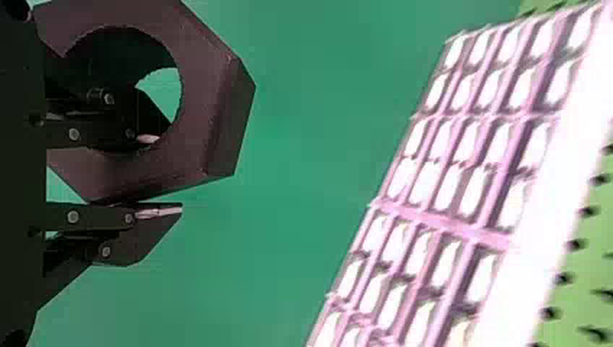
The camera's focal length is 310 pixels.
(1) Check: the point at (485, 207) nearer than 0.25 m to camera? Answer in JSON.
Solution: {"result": false}
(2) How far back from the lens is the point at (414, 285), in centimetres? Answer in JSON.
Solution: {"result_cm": 40.0}
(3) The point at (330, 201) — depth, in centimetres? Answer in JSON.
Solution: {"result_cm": 48.4}
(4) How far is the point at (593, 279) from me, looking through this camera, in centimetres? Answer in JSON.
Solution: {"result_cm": 39.1}
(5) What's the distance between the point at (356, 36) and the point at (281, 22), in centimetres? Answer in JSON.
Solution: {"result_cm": 11.9}
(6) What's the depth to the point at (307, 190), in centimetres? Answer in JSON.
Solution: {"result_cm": 46.3}
